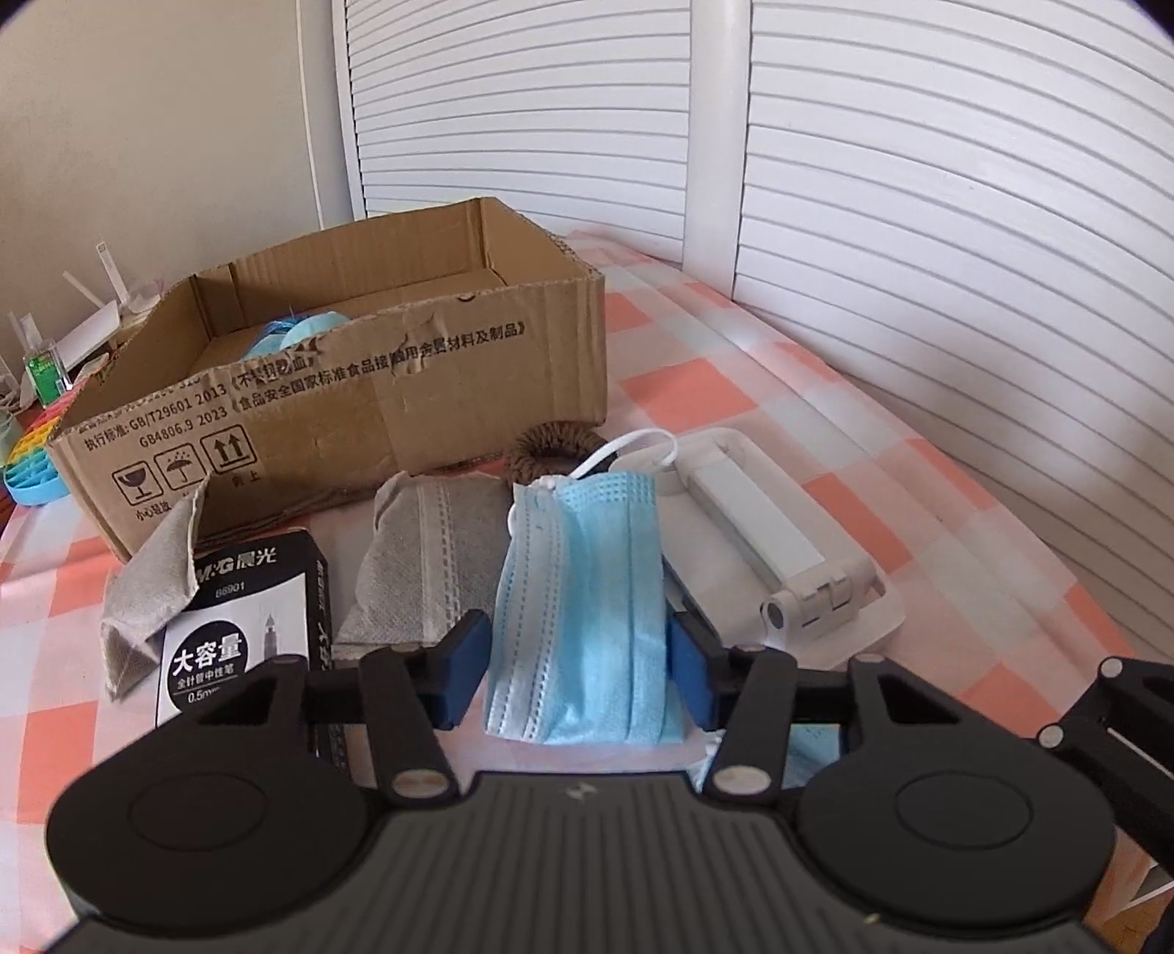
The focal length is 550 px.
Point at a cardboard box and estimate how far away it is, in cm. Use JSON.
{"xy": [263, 597], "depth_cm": 16.4}
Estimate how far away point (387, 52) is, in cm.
58.2
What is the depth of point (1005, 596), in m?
0.173
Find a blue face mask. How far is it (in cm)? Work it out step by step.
Location: (580, 647)
Edges: (495, 608), (665, 608)
Size in pixels = 665 − 495 = 170 px
Actual size ≈ 4.6 cm
Distance from the camera = focal length × actual size ÷ size in pixels = 550 × 4.6 ÷ 170 = 14.9 cm
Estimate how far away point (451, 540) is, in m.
0.188
